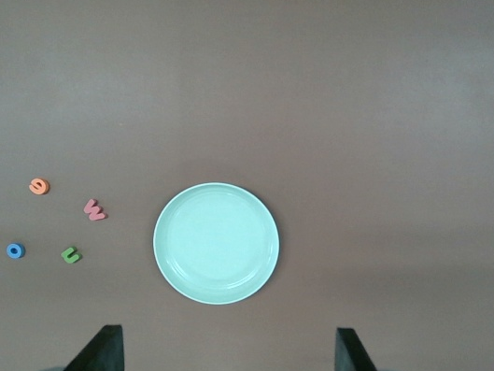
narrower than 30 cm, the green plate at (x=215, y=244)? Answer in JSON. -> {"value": true}
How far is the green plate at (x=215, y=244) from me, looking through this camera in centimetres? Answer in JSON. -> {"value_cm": 59.1}
